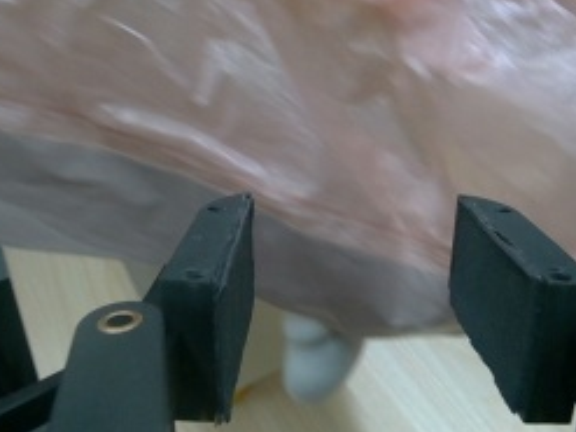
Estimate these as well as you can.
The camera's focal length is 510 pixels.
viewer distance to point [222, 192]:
4.2 inches
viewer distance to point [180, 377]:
2.9 inches
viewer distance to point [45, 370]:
13.6 inches
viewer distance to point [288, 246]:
4.7 inches
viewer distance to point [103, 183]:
4.8 inches
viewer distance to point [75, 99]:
4.6 inches
